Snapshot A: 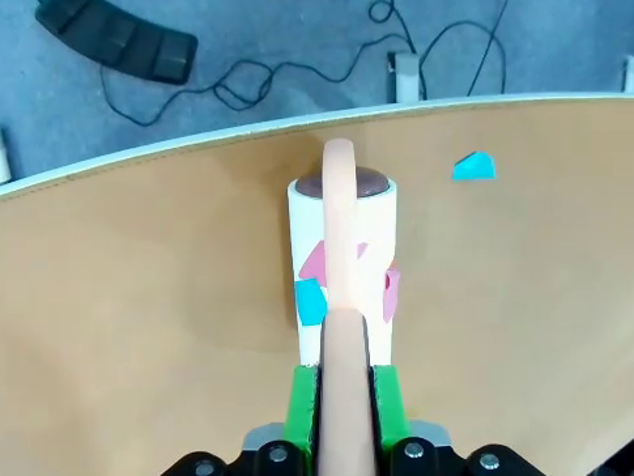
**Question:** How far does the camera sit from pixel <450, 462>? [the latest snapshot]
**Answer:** About 104 millimeters.

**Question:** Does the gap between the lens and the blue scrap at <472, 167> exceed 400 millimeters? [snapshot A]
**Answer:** no

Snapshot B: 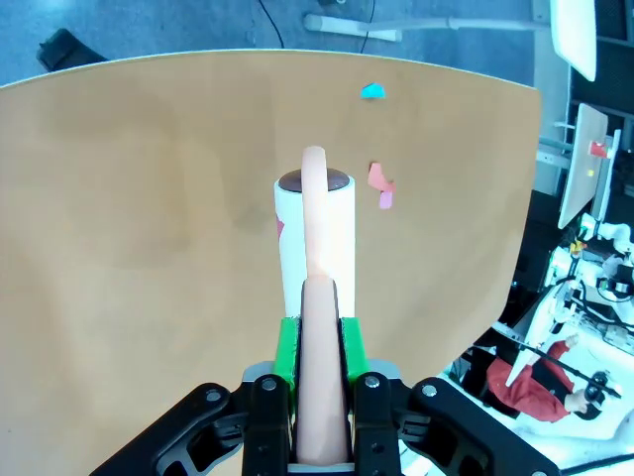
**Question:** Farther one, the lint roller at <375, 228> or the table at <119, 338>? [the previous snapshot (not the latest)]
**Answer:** Farther: the table

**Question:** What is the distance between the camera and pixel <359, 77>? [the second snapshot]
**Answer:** The camera is 314 millimeters from pixel <359, 77>.

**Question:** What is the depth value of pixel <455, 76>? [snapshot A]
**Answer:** Around 1190 millimeters.

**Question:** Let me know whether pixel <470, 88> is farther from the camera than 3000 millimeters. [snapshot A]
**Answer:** no

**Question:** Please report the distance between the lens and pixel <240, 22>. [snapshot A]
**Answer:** It's 942 millimeters away.

